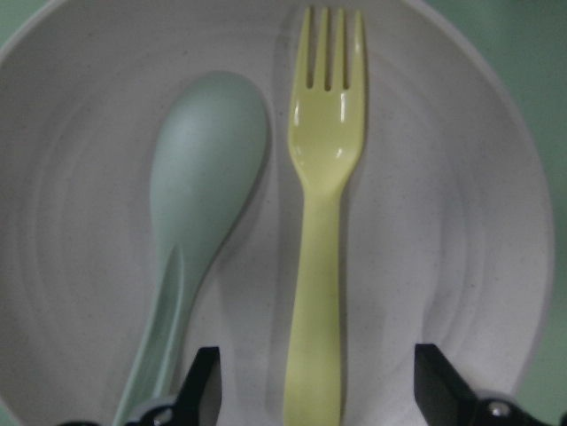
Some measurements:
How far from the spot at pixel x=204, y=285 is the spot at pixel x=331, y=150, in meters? 0.071 m
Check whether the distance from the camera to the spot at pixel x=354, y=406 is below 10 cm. no
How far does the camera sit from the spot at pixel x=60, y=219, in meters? 0.155 m
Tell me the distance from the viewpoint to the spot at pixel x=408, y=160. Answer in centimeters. 14.5 cm
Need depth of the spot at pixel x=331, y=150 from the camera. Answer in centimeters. 14.0 cm
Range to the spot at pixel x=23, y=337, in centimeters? 15.7 cm
